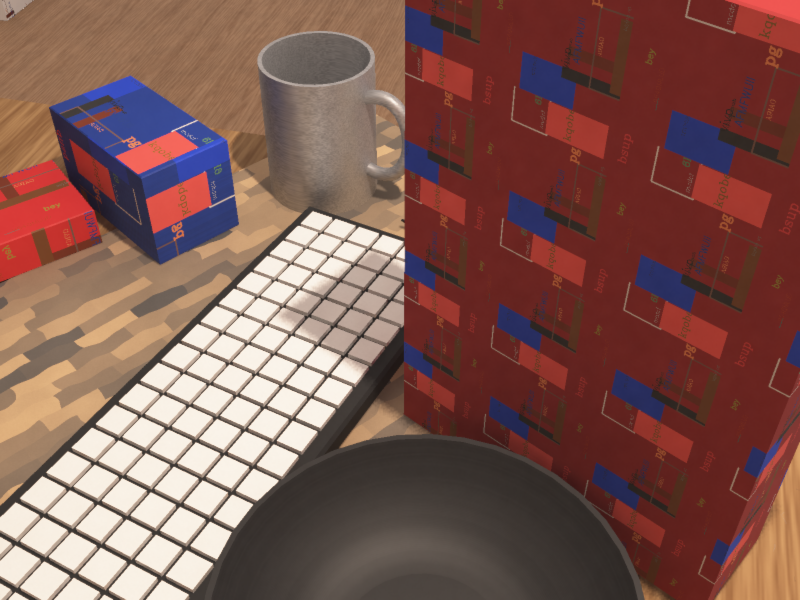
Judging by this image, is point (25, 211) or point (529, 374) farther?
point (25, 211)

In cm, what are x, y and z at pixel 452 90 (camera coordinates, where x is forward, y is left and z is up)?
(39.4, -2.2, 8.7)

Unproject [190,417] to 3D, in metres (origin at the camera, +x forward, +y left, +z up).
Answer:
(0.532, 0.117, -0.066)

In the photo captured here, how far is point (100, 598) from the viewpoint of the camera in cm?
45.2

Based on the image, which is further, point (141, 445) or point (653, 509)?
point (141, 445)

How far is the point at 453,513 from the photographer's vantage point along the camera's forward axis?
0.487 metres

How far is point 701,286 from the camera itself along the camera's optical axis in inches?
14.05

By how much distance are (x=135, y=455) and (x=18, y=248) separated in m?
0.207

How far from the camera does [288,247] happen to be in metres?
0.646

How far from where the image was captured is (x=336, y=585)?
18.38 inches

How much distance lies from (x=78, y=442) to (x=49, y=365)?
0.087 m

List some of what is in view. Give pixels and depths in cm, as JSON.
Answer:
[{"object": "box", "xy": [147, 167], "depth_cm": 61.8}, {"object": "keyboard", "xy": [213, 422], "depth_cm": 53.3}]

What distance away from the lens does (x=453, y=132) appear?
40.7 cm

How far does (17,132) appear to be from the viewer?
79.0 centimetres

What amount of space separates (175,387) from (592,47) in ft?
1.057

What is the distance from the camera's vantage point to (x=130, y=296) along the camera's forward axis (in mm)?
634

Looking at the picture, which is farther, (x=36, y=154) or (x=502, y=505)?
(x=36, y=154)
